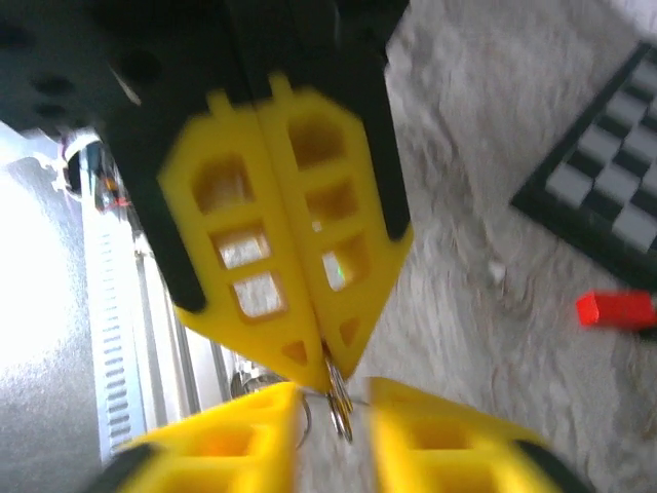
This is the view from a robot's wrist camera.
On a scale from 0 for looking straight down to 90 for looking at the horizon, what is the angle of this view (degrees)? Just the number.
27
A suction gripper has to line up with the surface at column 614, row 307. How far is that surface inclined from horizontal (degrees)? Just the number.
3
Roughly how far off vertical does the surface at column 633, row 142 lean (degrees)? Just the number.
90
